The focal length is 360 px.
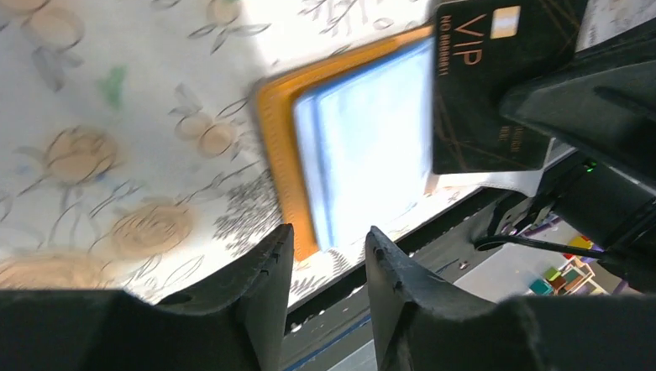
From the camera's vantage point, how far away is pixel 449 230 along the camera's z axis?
284 mm

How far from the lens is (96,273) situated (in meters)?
0.13

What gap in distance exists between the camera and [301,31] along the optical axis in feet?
0.37

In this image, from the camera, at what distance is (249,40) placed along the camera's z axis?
0.348 ft

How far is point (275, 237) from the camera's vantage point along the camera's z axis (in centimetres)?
12.5

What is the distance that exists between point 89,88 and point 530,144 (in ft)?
0.56

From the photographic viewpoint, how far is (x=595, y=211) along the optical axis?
0.31 meters

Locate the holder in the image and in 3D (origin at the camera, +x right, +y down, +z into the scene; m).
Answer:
[281,140], at (-0.017, -0.017, 0.136)

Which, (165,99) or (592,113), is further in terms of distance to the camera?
(592,113)

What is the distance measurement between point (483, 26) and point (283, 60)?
0.257ft

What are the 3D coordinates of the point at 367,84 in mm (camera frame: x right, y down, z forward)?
(15, -38, 134)

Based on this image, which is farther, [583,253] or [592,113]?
[583,253]

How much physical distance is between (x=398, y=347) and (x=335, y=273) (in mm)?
165

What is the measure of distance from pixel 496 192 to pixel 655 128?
0.497ft

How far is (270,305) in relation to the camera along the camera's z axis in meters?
0.09

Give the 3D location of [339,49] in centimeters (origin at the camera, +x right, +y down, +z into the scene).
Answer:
(0.4, -4.7, 12.5)

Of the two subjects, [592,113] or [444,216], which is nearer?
[592,113]

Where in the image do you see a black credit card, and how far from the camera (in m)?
(500, 73), 0.146 m

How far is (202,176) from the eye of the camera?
0.13 m
